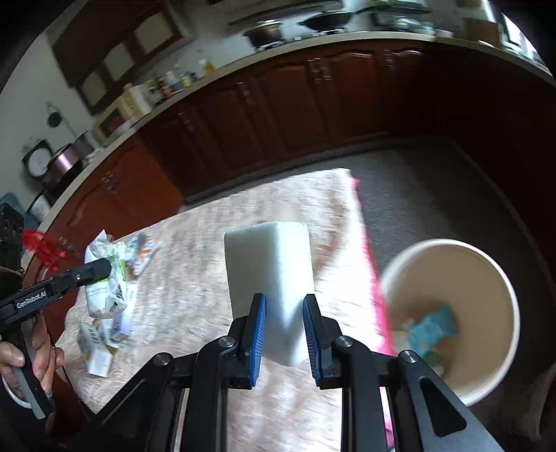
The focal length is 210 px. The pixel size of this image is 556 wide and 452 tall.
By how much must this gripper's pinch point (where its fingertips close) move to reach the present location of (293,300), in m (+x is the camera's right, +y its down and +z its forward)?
(0.007, -0.007, -0.014)

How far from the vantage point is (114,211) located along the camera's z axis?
90.7cm

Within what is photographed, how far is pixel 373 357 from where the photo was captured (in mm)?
66

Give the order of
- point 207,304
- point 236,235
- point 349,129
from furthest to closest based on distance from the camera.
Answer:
1. point 349,129
2. point 207,304
3. point 236,235

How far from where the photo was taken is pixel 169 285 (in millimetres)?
330

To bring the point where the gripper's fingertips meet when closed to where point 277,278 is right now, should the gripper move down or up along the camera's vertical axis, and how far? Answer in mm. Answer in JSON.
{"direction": "up", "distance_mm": 20}

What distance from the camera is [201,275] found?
12.46 inches

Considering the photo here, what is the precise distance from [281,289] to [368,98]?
1.341 m

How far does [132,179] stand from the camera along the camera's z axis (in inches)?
41.45

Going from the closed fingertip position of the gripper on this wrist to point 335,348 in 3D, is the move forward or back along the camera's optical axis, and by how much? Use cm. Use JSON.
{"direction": "back", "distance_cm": 5.3}

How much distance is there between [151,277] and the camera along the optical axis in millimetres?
363

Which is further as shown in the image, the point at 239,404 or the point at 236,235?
the point at 239,404

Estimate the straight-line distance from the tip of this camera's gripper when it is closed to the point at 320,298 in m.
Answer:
0.091

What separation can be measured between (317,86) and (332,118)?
0.225 meters

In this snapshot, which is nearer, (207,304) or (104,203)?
(207,304)

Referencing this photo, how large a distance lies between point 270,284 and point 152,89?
1803mm

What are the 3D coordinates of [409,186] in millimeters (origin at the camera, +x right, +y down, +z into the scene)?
(702, -329, 977)

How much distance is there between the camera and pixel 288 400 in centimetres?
15.0

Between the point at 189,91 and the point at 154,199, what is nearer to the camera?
the point at 189,91

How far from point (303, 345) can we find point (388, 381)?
0.061 m

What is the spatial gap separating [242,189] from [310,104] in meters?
0.739

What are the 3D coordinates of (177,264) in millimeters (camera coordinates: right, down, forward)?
(-184, 31, 355)

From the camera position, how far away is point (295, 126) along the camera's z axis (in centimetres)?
114.9

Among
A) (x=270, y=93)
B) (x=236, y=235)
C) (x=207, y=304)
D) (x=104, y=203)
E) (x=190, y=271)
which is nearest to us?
(x=236, y=235)

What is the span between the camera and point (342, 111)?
1050 mm

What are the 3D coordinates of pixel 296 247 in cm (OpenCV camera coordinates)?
(0.9, 0.0, 11.7)

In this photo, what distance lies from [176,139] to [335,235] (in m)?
1.359
